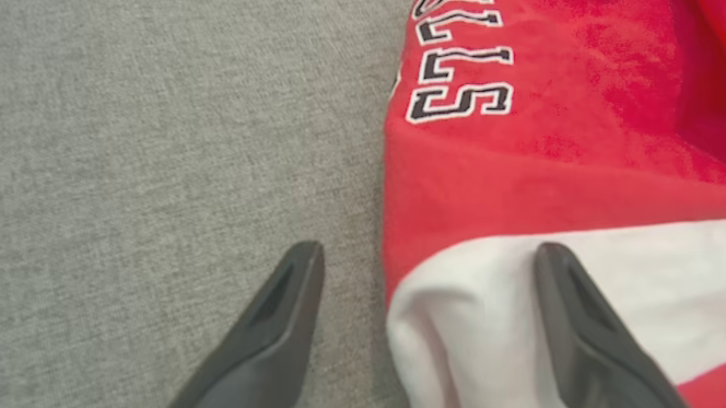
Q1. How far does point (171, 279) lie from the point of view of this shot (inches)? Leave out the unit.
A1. 5.0

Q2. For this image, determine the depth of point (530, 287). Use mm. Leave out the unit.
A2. 102

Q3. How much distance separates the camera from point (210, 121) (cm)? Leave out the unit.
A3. 15.3

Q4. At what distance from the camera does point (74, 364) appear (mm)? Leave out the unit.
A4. 113

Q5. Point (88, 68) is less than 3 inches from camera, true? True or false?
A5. False

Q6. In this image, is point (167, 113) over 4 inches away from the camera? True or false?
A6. True

